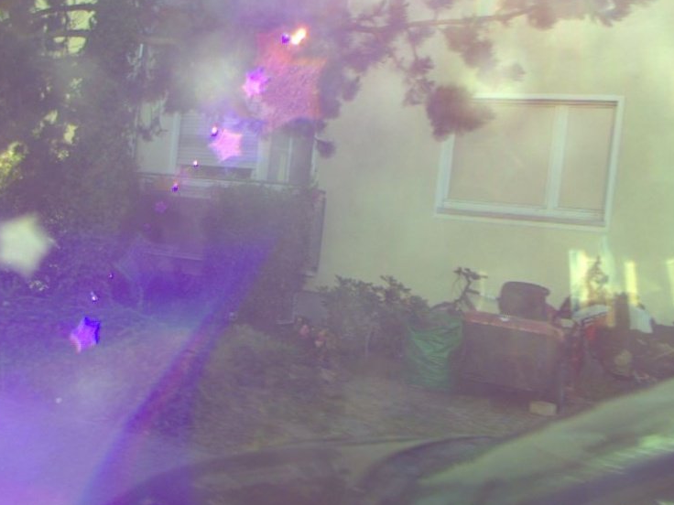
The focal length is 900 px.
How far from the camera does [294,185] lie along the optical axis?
1410 centimetres

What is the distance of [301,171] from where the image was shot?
1410 centimetres

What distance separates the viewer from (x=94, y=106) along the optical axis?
9075 millimetres

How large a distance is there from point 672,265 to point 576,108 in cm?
228

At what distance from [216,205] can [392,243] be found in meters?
2.67

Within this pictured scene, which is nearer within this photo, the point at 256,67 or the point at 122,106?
the point at 122,106

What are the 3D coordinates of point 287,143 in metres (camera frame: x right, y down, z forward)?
(-0.80, -1.63, 14.16)

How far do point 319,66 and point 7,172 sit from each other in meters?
6.15

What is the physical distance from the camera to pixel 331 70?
7.92m

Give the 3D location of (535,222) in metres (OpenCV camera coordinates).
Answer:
(2.51, -0.38, 12.91)

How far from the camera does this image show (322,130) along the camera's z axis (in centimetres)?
1146

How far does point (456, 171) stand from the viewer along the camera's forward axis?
1342 centimetres

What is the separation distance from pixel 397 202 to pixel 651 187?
10.3 feet

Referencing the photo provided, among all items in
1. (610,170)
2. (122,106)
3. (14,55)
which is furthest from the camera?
(610,170)

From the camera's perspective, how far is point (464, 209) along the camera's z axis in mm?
13331

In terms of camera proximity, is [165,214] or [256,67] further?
[165,214]

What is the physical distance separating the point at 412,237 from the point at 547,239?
5.70 feet

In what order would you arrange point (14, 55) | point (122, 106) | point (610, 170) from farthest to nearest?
point (610, 170) → point (122, 106) → point (14, 55)

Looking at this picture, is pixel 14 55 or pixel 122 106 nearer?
pixel 14 55

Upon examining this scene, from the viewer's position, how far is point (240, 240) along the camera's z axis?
39.6 feet

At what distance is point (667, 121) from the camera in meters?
12.5

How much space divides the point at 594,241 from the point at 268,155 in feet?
15.5

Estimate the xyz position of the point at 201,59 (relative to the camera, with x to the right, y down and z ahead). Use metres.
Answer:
(-1.30, -1.78, 8.58)
